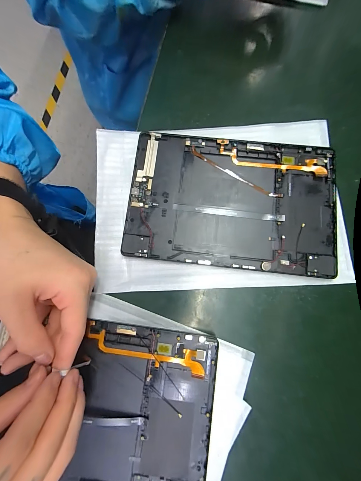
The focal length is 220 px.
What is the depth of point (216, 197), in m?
0.25
